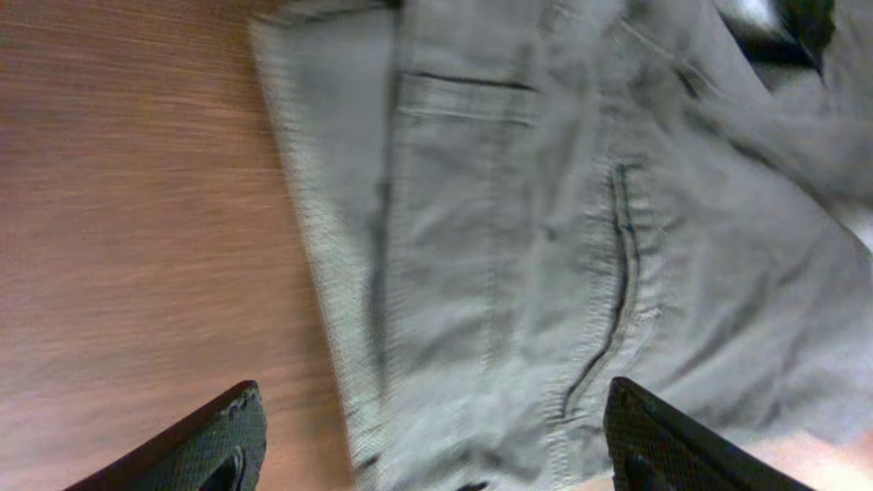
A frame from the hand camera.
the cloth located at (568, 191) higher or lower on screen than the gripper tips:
Higher.
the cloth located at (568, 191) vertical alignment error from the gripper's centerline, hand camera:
Up 0.7 cm.
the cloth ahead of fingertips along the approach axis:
11.8 cm.
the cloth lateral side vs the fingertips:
Right.
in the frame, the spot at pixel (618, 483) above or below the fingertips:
Below.
